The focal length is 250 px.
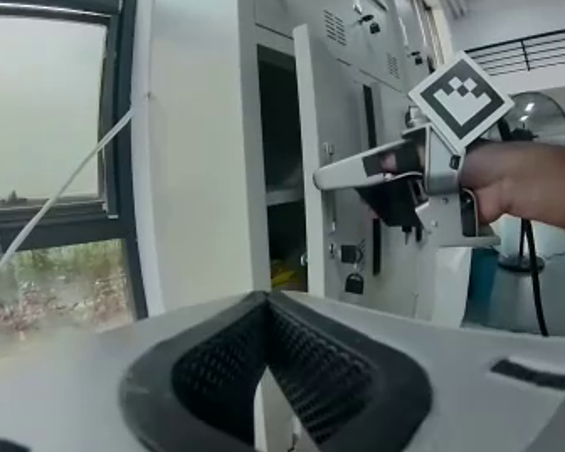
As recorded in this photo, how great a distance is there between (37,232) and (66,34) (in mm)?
735

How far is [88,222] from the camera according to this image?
702mm

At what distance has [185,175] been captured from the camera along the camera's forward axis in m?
0.424

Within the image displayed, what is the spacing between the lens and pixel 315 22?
35.5cm

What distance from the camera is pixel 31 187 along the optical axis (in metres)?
0.643

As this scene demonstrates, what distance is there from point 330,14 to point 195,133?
1.166 feet

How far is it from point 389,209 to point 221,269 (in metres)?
0.246

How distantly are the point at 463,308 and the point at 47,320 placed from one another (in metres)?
1.999

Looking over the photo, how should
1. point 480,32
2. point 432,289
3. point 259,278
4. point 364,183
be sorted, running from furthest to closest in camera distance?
1. point 480,32
2. point 432,289
3. point 259,278
4. point 364,183

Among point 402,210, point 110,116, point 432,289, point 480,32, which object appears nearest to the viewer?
point 402,210

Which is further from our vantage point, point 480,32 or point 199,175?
point 480,32

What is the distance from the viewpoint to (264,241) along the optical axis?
0.330 meters

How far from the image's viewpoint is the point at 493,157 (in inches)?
7.03

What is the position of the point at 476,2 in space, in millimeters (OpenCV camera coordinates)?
(5247, -5356, 4073)

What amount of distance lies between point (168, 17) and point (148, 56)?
16.9cm

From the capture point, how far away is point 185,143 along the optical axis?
1.336 feet

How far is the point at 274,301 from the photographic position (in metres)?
0.112

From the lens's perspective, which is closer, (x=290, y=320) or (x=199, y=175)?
(x=290, y=320)

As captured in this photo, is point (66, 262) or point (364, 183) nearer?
point (364, 183)

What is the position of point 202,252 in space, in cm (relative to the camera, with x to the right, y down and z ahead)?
(-13.2, 4.8, 41.7)

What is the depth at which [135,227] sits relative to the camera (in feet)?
2.664

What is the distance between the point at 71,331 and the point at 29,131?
2.502 feet

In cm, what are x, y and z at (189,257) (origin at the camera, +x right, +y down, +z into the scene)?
(-17.4, 6.4, 46.8)
